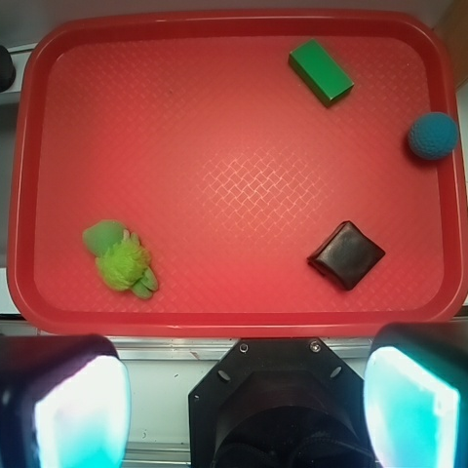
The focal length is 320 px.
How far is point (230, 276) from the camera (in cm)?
29.8
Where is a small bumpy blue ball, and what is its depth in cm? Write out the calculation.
Pixel: (433, 136)
Edges: (409, 136), (457, 136)
Span in pixels = 457 - 409 = 48 px
True span ~ 4.2 cm
Distance from the camera = focal length * true span / span in pixels = 320 * 4.2 / 48 = 28.0 cm
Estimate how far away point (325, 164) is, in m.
0.30
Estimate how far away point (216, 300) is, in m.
0.30
